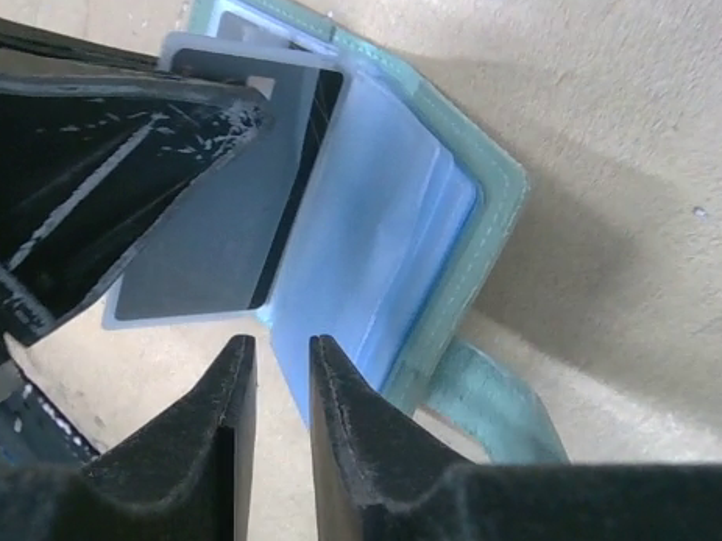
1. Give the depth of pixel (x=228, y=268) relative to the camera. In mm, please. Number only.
204
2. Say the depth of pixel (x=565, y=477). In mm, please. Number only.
36
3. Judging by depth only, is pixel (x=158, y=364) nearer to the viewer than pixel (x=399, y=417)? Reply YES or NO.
NO
